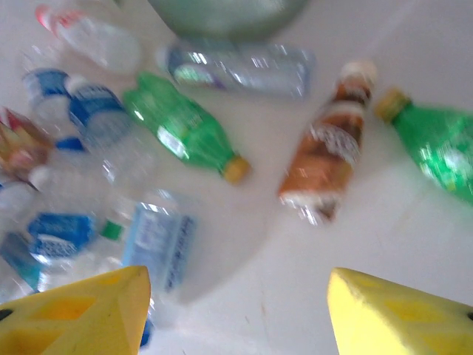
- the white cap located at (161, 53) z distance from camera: 33.7 centimetres
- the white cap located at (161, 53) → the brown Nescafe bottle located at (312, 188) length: 23.5 centimetres
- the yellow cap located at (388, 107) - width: 1.9 centimetres
